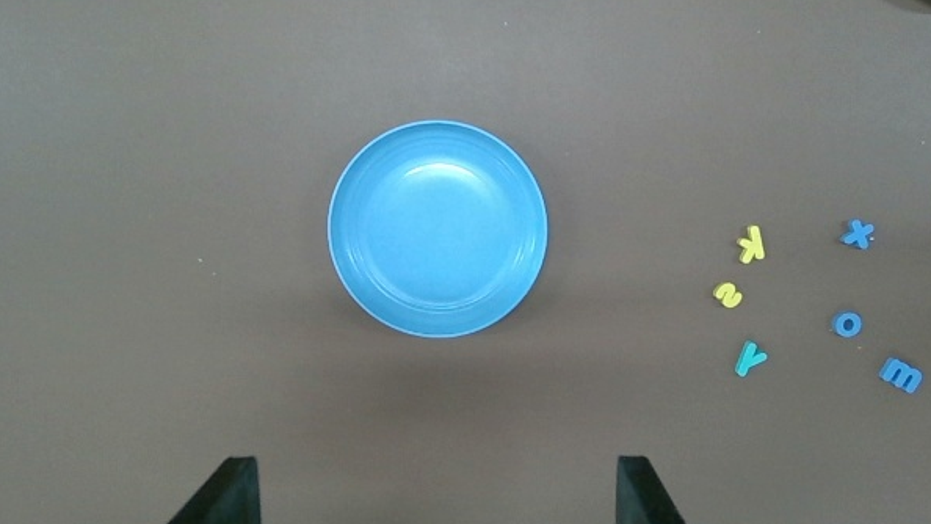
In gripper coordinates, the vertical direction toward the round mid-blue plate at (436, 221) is up.
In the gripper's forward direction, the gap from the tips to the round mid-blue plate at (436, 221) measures 40.5 centimetres.
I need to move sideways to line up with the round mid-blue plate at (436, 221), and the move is 2.9 centimetres to the left.
